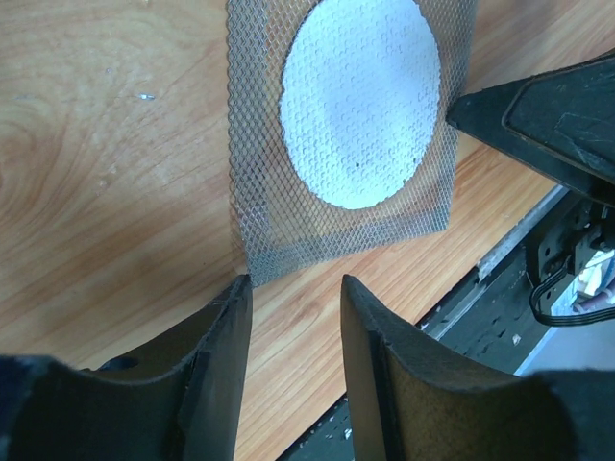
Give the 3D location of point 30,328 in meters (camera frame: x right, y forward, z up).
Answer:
(-0.077, 0.113, -0.027)

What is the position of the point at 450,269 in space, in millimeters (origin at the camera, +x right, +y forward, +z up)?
(79, 233, -22)

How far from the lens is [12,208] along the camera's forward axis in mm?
103

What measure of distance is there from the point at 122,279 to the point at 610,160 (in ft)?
0.460

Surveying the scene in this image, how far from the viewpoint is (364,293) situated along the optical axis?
12.3 centimetres

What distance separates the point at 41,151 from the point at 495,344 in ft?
0.911

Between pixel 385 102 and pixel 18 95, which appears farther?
pixel 385 102

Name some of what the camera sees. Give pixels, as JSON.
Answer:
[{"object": "mesh", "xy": [345, 125]}]

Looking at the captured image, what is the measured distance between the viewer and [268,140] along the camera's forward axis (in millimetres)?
143

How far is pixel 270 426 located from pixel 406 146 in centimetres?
13.7

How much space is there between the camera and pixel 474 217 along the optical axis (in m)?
0.234

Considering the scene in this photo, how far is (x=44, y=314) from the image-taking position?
4.49 inches

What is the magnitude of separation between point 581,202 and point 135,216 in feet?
0.967

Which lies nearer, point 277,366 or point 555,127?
point 555,127

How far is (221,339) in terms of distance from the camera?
0.289 feet

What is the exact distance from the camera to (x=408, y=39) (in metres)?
0.169

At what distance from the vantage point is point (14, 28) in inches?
3.74

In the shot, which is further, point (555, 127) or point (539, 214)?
point (539, 214)
